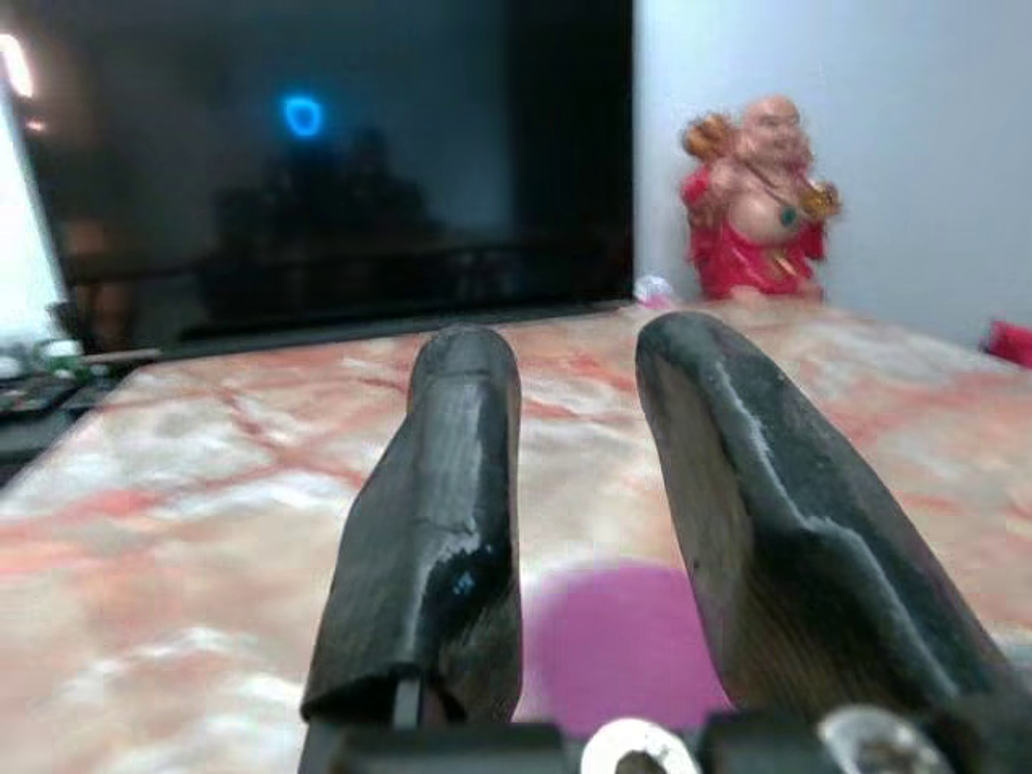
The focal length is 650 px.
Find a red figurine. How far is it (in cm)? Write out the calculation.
Position in the image: (758, 213)
Endpoints: (682, 198), (837, 198)
Apparent size = 837 − 682 = 155 px
True size ≈ 29.3 cm
Distance = focal length × true size ÷ apparent size = 650 × 29.3 ÷ 155 = 122.9 cm
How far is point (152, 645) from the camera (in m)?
0.307
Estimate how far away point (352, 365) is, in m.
0.740
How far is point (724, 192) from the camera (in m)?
1.225
